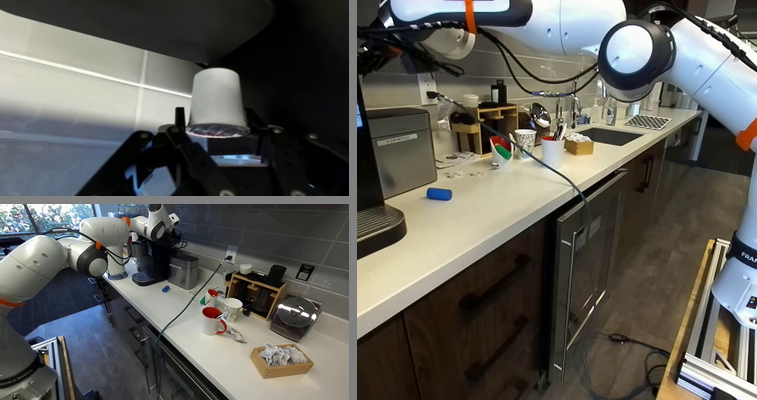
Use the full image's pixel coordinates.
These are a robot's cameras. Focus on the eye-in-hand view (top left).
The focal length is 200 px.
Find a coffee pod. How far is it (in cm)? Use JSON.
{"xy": [217, 95], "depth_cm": 15.1}
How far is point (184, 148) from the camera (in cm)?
9.8
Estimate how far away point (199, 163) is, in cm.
8.8
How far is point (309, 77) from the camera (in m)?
0.162
